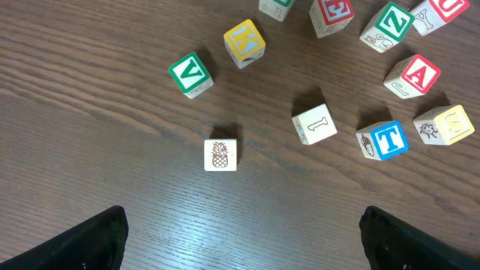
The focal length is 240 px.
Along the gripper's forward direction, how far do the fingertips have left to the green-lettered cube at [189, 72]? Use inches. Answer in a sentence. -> For the fingertips to be even with the green-lettered cube at [189, 72], the arm must advance 6.3 in.
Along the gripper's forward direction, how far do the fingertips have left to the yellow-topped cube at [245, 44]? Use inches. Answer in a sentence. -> For the fingertips to be even with the yellow-topped cube at [245, 44], the arm must advance 6.8 in.
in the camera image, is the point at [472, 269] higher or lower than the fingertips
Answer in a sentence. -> In the camera image, the point at [472, 269] appears lower than the fingertips.
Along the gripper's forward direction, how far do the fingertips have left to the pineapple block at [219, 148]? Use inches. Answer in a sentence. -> For the fingertips to be even with the pineapple block at [219, 148], the arm must advance 5.1 in.
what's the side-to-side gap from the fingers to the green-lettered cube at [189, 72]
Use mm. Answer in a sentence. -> The lateral move that lines the hand up with the green-lettered cube at [189, 72] is 49 mm left.
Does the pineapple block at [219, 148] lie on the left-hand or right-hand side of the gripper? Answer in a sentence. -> Aligning the TCP with the pineapple block at [219, 148] requires a shift to the left.
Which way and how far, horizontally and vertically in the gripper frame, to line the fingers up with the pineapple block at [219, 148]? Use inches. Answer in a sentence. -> Aligning the claw with the pineapple block at [219, 148] in the gripper's own frame takes 0.8 in left and 1.6 in down.
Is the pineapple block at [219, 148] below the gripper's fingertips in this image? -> No.
